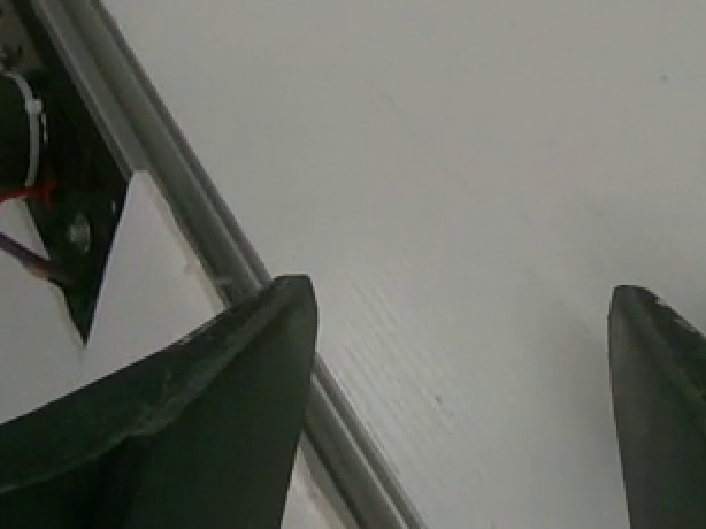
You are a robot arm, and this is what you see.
How far from the camera would you say the point at (350,81) is? -> 11.2 inches
From where the camera sits, does the point at (608,102) lie nearer than the point at (681,362)? (Y/N) -> N
How far apart are the point at (539,221) and the point at (608,102) in real space, point to point? -> 1.4 inches
How far away does the point at (539,221) sit from the point where this was shot? -> 8.8 inches
From where this photo was taken, how far away is the point at (704,419)? -> 3.4 inches
Pick the farther one: the point at (49,208) or the point at (465,330). -> the point at (49,208)
Find the real distance, not the image one, between the point at (681,362) and the point at (465,330). -> 5.8 inches
